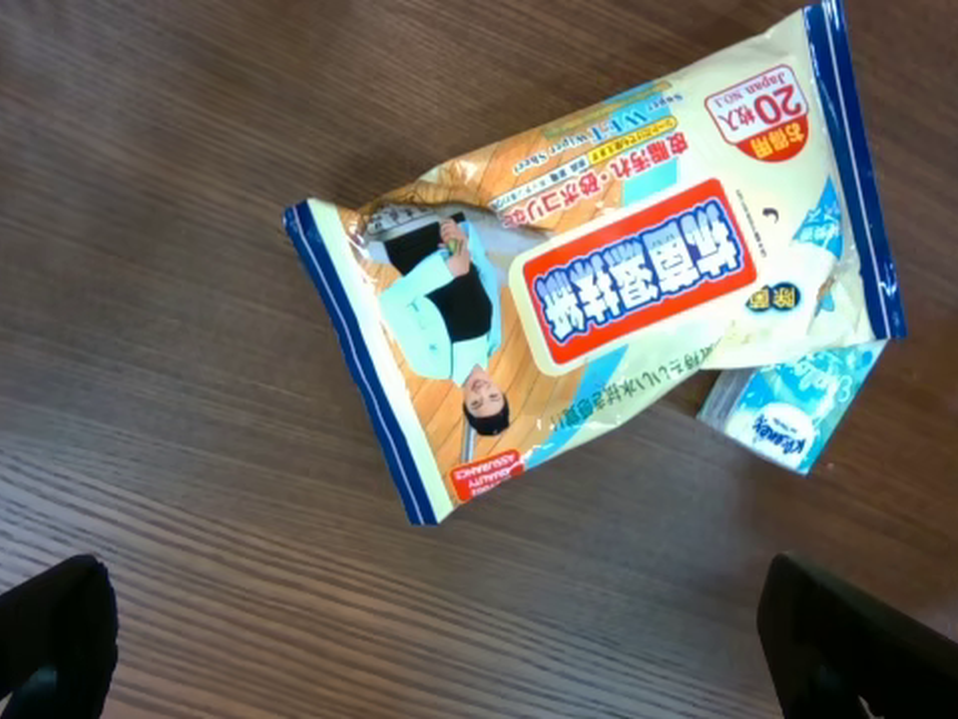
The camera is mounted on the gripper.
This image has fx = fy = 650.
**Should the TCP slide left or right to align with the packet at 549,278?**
Right.

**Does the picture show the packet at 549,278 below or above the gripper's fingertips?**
Above.

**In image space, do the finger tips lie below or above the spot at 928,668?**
Above.

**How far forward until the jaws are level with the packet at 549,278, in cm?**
16.4 cm.

